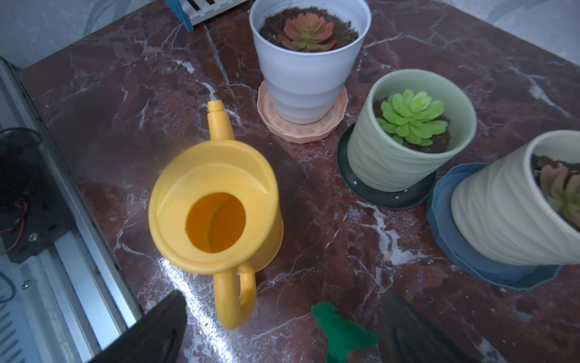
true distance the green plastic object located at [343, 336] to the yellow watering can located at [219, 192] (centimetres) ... 18.7
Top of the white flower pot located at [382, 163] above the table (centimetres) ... 9.4
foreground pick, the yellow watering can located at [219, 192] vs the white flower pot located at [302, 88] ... yellow watering can
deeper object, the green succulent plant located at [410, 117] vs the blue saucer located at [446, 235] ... blue saucer
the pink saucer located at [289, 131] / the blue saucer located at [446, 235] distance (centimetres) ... 23.5
